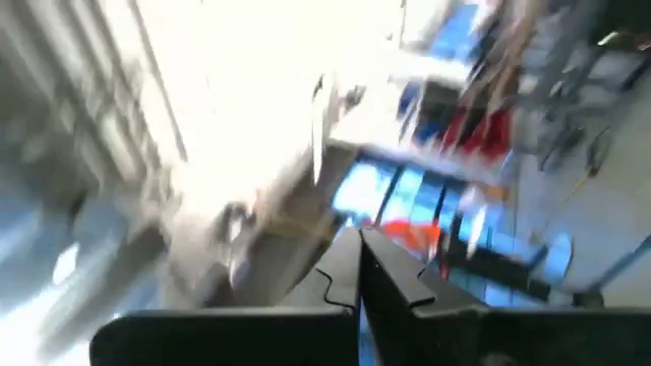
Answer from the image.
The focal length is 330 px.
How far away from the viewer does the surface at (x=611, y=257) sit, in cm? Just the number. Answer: 212.3
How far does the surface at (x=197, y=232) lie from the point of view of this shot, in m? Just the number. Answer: 2.594
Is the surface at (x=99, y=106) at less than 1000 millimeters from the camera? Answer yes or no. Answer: No.
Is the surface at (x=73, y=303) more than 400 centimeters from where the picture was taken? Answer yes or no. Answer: No.
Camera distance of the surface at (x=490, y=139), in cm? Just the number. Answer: 334.9
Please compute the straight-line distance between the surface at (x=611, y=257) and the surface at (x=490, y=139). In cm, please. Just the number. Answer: 155.2
